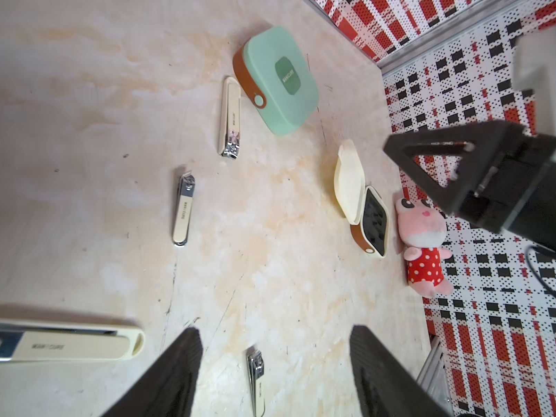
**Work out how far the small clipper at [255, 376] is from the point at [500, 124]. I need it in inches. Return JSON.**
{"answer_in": 10.5}

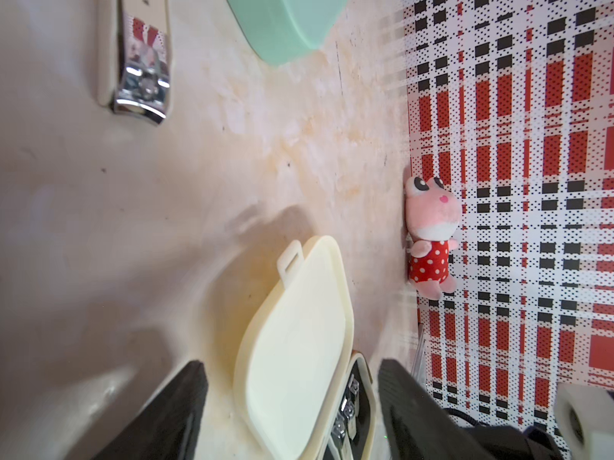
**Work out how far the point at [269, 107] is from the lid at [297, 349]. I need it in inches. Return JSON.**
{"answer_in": 5.1}

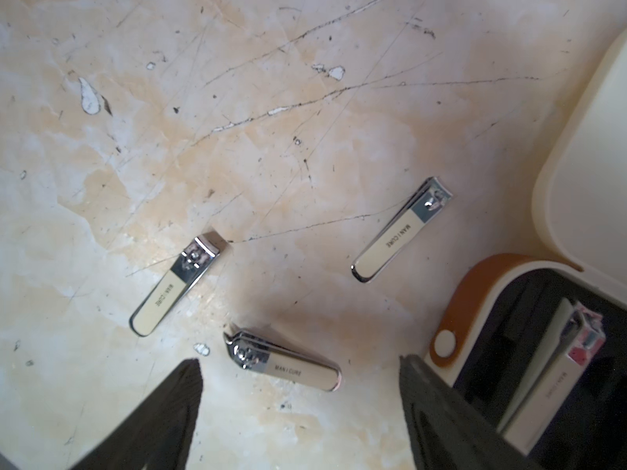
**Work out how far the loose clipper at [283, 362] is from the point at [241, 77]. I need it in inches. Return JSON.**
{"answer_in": 5.2}

